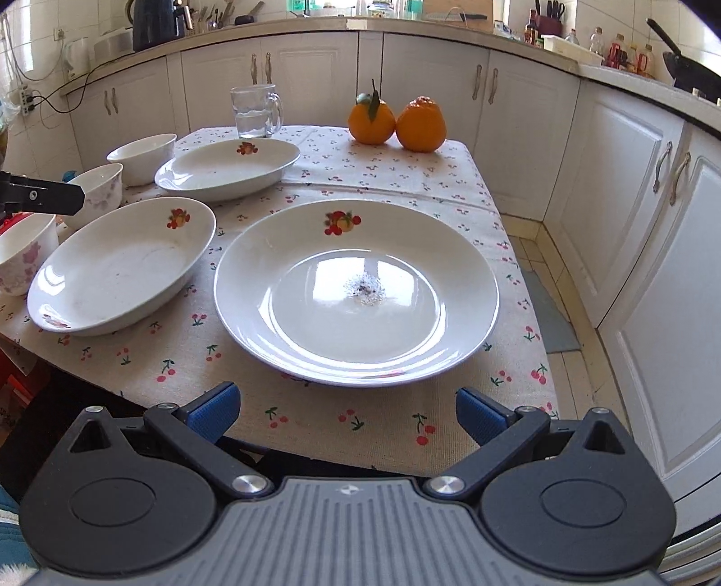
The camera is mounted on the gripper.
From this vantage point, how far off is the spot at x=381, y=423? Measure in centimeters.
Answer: 16.4 centimeters
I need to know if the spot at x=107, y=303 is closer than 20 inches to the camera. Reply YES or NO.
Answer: YES
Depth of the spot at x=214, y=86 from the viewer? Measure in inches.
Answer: 42.1 inches
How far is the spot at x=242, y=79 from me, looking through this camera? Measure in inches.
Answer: 41.2 inches
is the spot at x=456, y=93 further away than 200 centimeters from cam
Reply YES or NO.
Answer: NO
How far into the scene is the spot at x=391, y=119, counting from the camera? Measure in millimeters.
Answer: 468 millimeters
